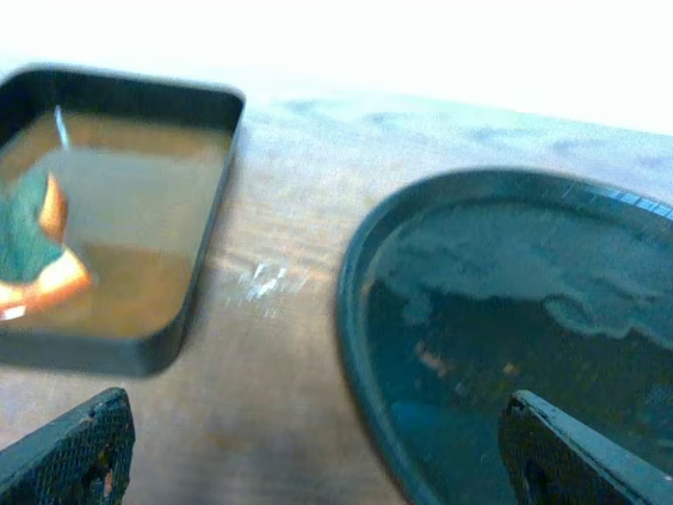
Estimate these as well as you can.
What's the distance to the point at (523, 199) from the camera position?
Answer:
approx. 39.6 centimeters
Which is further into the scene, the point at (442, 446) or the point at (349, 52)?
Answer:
the point at (349, 52)
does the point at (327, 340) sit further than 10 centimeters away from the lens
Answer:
yep
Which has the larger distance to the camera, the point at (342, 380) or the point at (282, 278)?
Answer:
the point at (282, 278)
